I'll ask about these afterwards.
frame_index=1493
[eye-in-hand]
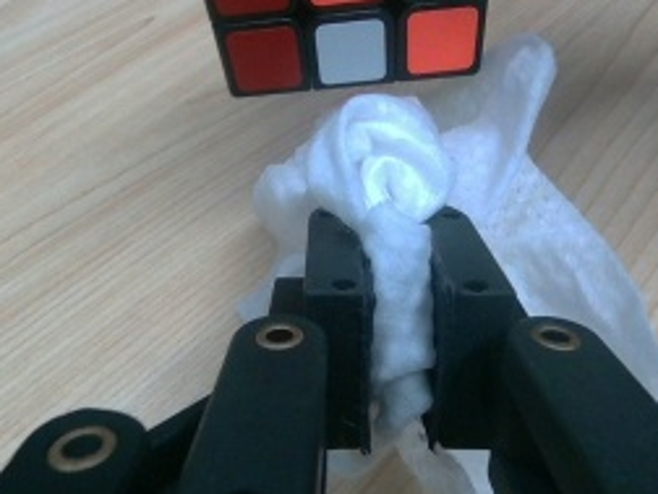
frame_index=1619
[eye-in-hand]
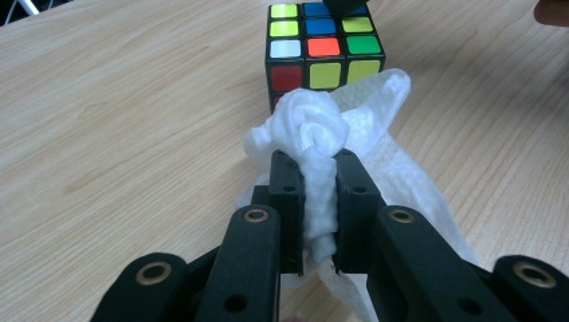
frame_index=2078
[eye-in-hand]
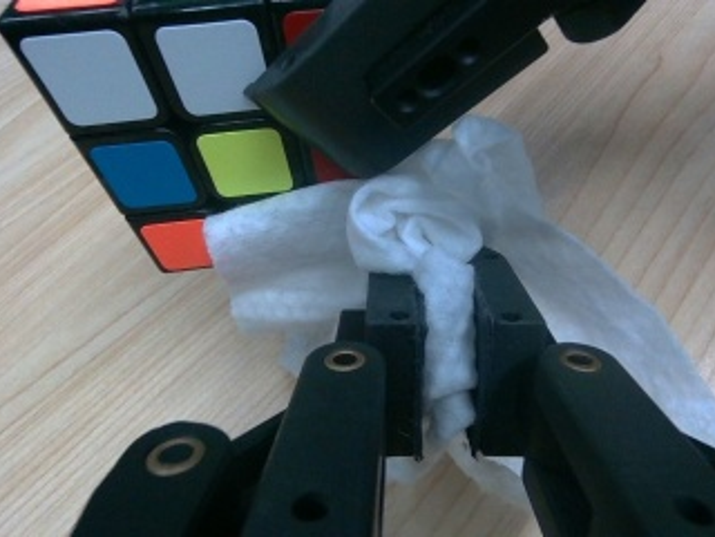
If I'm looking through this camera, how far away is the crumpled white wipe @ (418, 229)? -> 3.6 inches
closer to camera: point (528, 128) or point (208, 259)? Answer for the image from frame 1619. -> Point (208, 259)
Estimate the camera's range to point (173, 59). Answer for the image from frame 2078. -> 2.9 inches
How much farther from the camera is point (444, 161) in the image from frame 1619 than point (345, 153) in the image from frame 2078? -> 3.4 inches
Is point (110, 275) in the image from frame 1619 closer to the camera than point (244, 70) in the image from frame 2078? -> Nope
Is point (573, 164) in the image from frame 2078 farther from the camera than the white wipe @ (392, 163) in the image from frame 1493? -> Yep
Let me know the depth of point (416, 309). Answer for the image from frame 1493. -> 3.4 inches
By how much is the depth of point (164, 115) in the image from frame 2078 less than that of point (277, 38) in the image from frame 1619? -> 2.4 inches
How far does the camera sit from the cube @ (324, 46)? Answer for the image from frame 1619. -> 5.3 inches
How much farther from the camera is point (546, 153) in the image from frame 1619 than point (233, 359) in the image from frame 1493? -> 3.8 inches
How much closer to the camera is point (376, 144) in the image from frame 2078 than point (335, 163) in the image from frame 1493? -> 0.9 inches
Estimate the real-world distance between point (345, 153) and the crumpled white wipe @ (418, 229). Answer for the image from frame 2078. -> 0.9 inches
